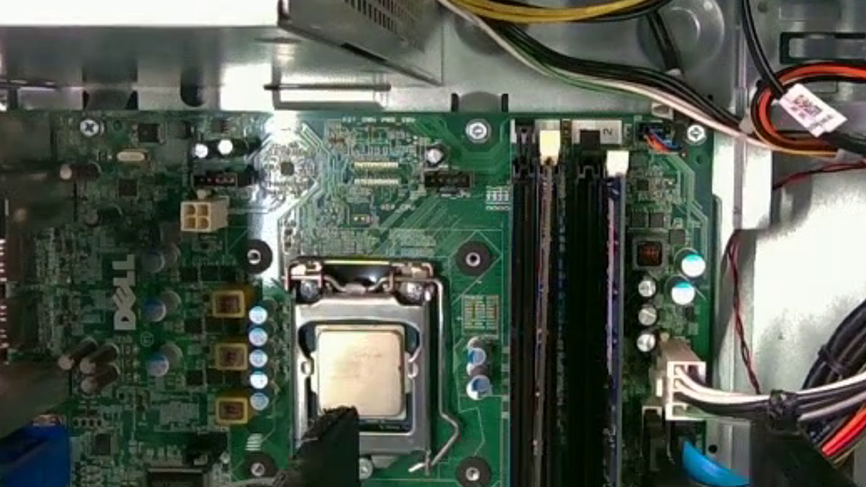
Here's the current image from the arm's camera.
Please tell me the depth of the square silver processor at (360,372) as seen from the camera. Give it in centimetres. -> 22.1 centimetres
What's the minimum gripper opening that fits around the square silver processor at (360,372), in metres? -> 0.030 metres
